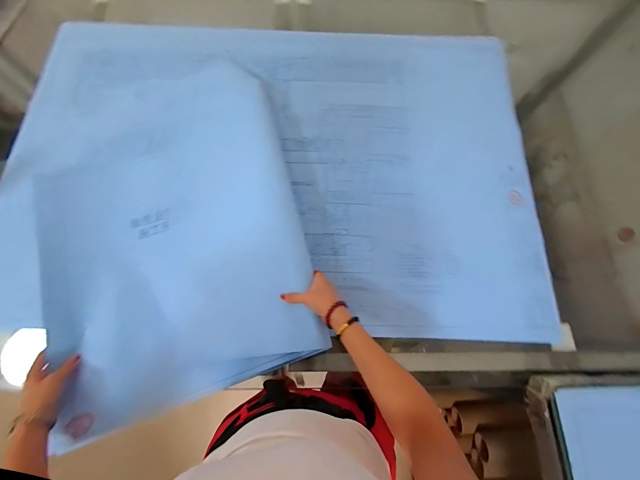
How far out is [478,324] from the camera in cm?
63.1

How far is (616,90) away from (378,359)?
1.760 m

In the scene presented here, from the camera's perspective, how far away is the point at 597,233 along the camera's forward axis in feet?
4.609

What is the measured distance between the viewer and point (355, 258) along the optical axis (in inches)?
27.56

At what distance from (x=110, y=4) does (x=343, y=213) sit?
116.2cm

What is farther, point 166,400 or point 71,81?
point 71,81

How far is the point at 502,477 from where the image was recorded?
0.924m

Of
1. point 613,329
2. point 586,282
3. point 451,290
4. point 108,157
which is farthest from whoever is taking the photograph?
point 586,282

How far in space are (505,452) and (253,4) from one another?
1937 mm

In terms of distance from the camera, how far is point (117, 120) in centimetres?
83.7

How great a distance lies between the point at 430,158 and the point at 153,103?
2.599 feet

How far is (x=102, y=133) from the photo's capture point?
2.712ft

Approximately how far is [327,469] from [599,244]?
1737mm

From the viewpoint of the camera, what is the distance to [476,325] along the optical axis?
63.1cm

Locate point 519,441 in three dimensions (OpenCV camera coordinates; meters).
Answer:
(0.631, 0.636, 0.910)

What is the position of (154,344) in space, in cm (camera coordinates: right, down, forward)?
(-35.4, 22.4, 61.7)

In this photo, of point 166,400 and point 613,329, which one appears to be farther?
point 613,329

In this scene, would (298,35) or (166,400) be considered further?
(298,35)

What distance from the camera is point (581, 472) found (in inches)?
20.91

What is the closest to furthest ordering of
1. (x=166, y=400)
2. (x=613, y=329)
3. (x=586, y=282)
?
(x=166, y=400) < (x=613, y=329) < (x=586, y=282)

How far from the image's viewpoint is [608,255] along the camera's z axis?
133.3 centimetres

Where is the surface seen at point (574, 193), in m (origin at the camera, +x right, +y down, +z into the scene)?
(1.369, -0.252, 1.550)

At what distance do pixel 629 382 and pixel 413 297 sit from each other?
0.445m
